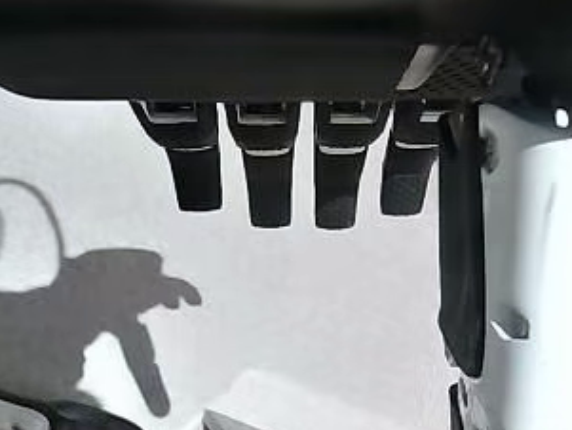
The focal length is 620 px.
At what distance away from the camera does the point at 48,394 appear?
55.1cm

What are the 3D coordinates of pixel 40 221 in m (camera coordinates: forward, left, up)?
(0.589, 0.228, -0.008)

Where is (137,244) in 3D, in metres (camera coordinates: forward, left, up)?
(0.617, 0.145, -0.031)

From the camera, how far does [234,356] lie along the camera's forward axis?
0.620 meters

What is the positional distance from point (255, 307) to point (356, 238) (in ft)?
0.489

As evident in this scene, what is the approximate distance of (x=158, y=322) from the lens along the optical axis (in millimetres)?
603

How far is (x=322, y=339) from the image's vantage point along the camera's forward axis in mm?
659

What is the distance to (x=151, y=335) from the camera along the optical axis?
59.7 centimetres

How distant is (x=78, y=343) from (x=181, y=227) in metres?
0.151

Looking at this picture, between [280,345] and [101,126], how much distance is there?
287 millimetres

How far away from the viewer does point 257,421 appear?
0.610 meters

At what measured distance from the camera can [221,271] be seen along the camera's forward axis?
640 millimetres

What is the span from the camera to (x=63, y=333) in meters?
0.569

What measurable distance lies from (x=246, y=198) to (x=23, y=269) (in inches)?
9.07

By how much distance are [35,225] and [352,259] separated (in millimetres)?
333

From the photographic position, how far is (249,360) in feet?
2.050

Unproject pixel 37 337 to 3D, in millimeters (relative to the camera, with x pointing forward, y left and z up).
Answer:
(560, 224, -112)
